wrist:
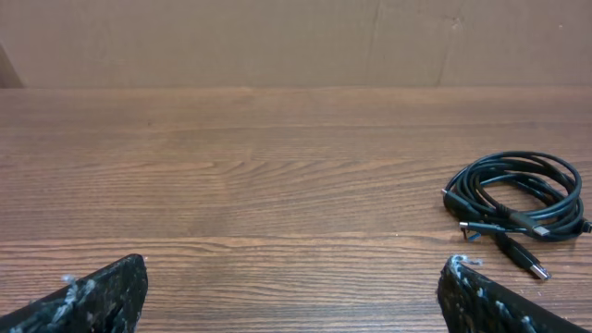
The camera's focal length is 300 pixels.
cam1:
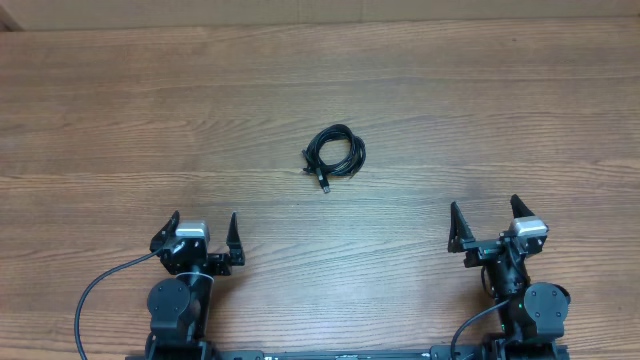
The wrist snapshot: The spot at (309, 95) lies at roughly 550 mm from the camera.
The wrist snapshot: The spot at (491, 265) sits 260 mm from the camera.
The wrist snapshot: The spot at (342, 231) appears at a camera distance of 291 mm.
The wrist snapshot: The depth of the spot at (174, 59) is 556 mm.
